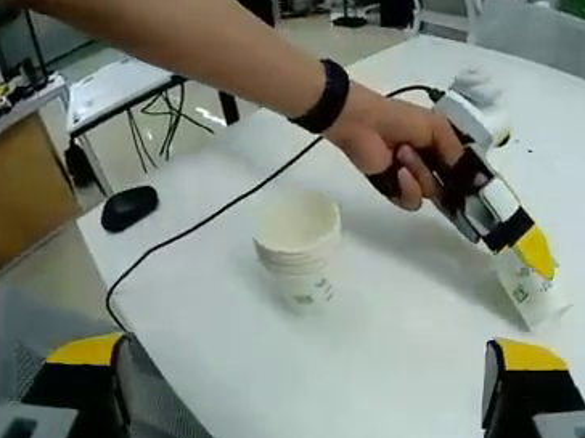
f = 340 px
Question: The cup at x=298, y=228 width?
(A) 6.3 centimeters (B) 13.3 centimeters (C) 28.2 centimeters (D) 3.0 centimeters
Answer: (A)

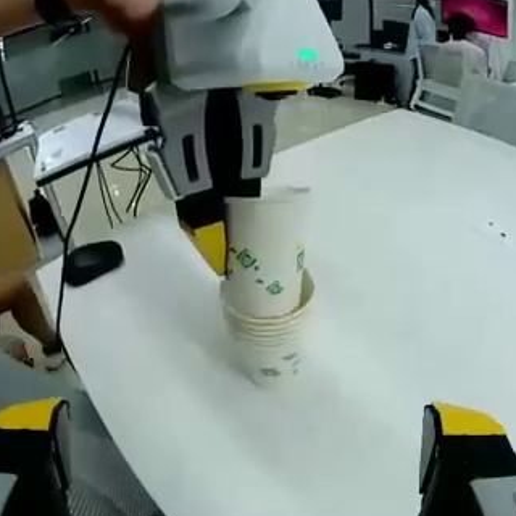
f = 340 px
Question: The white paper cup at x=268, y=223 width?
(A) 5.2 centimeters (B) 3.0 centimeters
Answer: (A)

